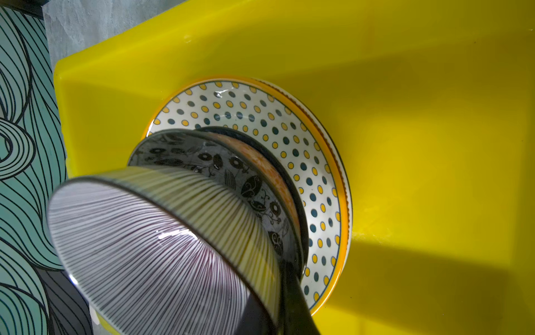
Query: Would the dotted plate seen at x=248, y=105 remain out of reach after the fingertips travel 6 cm straight toward it? (yes/no)
Result: Yes
Query: To reach the yellow bin seen at x=413, y=77, which way would the dotted plate seen at x=248, y=105 need to slide across the image, right or left?
Result: Right
